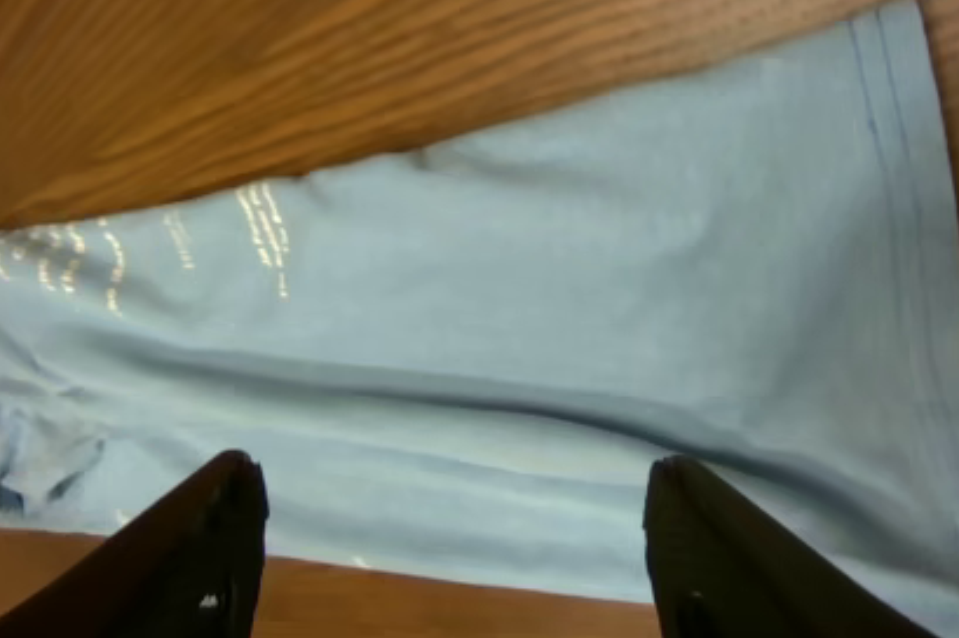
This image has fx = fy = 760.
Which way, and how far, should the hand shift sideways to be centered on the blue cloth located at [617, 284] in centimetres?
For the blue cloth: 5.7 cm right.

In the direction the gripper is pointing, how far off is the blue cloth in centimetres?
Approximately 16.1 cm.

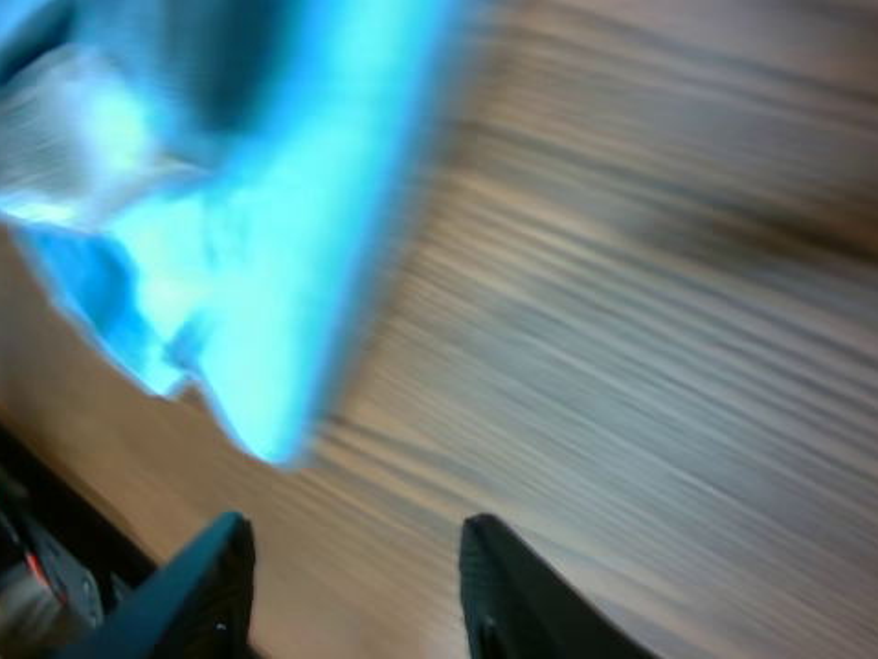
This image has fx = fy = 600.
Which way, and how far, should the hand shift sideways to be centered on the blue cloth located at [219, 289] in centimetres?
For the blue cloth: 4.3 cm left.

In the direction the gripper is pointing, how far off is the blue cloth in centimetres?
Approximately 10.1 cm.

